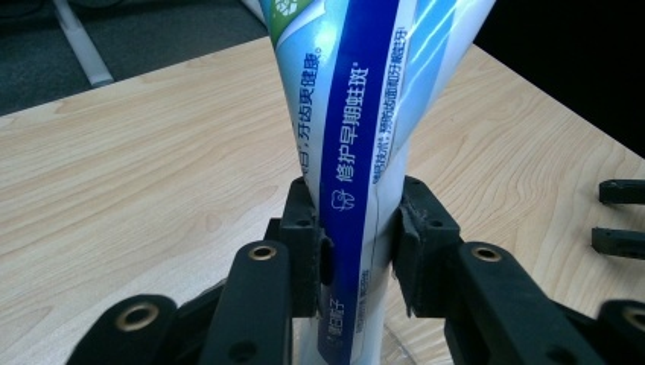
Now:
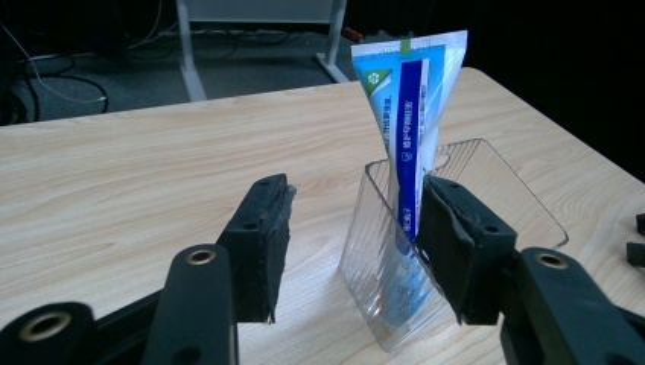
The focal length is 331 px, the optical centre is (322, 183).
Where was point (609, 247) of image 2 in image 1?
[571, 231]
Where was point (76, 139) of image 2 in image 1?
out of view
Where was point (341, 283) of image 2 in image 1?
out of view
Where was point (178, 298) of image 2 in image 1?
on the gripper
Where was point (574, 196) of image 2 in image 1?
[529, 167]
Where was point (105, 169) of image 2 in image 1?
out of view
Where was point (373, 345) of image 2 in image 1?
out of view
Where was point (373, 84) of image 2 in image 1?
moved
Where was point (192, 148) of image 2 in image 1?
out of view
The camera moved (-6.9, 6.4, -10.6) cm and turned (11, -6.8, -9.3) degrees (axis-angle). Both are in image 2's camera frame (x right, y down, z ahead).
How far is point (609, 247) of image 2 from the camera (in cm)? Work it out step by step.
In image 1: (571, 231)
Lens distortion: small
Corrected for the turn = (571, 231) rotated by (-11, 6.8, 9.3) degrees = (639, 359)
Disparity in y = 359 - 247 = 112 px
Pixels from centre = 359 - 183 = 176 px
Depth = (focal length * move down - pixels from centre * move ahead) / disparity = (331 * 6.4 - 176 * (-10.6)) / 112 = (2118.4 - (-1865.6)) / 112 = 3984 / 112 = 35.6 cm
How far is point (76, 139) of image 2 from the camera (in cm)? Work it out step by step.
In image 1: out of view, so can't triangulate
Depth ~ 33.2 cm
